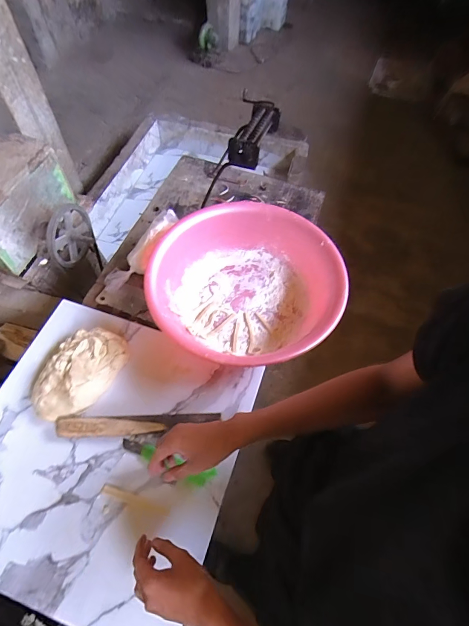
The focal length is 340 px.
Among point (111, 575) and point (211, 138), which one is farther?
point (211, 138)

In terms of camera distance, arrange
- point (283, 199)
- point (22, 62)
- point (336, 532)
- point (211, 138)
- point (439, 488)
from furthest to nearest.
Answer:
point (211, 138) → point (22, 62) → point (283, 199) → point (336, 532) → point (439, 488)

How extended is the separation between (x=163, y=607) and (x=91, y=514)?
0.21 metres

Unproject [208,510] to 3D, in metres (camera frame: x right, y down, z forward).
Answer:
(-0.044, 0.340, 0.579)

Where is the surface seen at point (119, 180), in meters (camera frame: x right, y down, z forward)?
(-0.705, -0.812, 2.062)

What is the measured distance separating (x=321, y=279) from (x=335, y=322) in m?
0.19

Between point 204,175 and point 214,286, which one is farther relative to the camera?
point 204,175

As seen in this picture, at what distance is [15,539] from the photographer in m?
0.56

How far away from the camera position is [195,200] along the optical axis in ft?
3.33

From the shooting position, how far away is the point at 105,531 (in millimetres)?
559

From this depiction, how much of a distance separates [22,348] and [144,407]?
701 mm

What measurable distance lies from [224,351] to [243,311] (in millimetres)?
116

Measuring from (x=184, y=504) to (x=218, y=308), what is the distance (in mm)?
408

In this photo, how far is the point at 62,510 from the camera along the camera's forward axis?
0.58 m

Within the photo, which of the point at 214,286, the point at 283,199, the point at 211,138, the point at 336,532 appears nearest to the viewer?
the point at 336,532

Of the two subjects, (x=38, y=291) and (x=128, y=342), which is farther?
(x=38, y=291)

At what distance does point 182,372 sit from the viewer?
2.324 feet

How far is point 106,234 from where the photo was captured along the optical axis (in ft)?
6.64

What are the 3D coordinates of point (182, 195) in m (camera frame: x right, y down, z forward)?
(-0.157, -0.353, 1.011)

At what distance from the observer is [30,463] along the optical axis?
617mm

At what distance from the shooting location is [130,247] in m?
0.92

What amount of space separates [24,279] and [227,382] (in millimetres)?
759

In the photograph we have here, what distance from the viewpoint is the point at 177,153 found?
8.215ft
